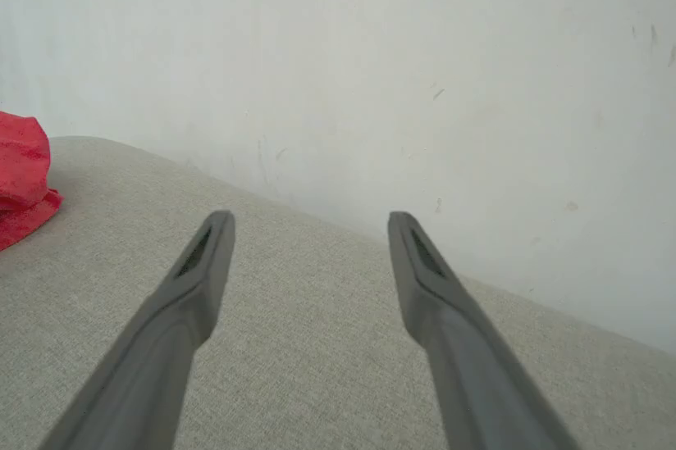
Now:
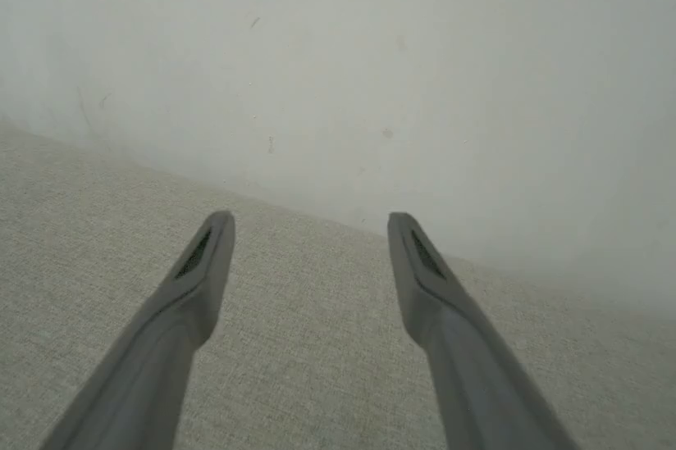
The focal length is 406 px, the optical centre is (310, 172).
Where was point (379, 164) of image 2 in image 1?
[558, 236]
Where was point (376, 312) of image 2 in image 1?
[597, 406]
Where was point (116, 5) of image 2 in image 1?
[305, 73]
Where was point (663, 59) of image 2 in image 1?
out of view
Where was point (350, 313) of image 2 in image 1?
[571, 403]
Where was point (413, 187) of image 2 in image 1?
[596, 263]
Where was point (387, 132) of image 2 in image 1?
[571, 205]
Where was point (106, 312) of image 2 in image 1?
[349, 370]
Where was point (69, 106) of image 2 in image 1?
[247, 155]
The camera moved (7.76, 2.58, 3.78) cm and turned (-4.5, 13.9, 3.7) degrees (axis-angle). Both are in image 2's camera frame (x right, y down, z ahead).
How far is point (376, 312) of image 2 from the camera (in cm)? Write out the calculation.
Match in image 1: (597, 406)
Lens distortion: too large to triangulate
Estimated depth: about 24.1 cm
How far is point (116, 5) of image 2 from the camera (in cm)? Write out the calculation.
Match in image 1: (305, 73)
Lens distortion: small
Corrected for the turn = (305, 73) rotated by (4.5, -13.9, -3.7) degrees = (195, 38)
Parallax in x = 195 - 116 = 79 px
Pixels from centre = 195 - 310 = -115 px
Depth = (focal length * move right - pixels from centre * move ahead) / parallax = (406 * 7.76 - (-115) * 3.78) / 79 = (3150.56 - (-434.7)) / 79 = 3585.26 / 79 = 45.4 cm
